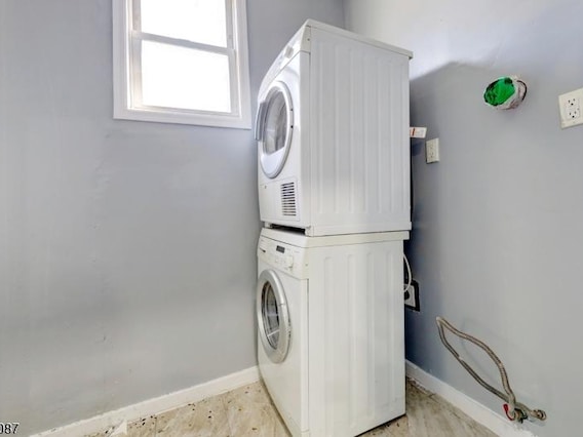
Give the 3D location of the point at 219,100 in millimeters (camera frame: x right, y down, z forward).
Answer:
(-452, -741, 1704)

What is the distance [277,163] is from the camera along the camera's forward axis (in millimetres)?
1275

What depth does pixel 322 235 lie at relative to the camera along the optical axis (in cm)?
113

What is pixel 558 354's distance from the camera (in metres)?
1.02

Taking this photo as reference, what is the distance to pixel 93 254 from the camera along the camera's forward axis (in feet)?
4.46

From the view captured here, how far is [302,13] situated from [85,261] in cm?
203

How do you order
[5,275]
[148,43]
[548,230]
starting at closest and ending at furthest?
[548,230]
[5,275]
[148,43]

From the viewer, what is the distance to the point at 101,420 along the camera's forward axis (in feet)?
4.42

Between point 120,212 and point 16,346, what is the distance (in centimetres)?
72

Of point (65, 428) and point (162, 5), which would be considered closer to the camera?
point (65, 428)

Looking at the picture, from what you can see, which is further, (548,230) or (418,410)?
(418,410)

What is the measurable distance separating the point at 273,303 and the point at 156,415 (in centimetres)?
84

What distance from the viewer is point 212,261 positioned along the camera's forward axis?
1.60m

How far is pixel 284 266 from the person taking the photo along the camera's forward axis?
121 centimetres

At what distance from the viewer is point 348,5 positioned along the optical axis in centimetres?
201

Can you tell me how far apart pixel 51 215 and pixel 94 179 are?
0.82ft

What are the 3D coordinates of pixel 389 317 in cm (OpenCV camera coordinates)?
(47, 47, 129)

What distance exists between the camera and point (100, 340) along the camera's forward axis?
1364mm

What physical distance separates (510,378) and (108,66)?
239 cm

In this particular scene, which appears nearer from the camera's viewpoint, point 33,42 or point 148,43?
point 33,42

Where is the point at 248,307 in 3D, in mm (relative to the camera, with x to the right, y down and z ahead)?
(-263, 549, 1683)

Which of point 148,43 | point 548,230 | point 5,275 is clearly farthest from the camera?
point 148,43

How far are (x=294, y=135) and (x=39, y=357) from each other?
1541mm
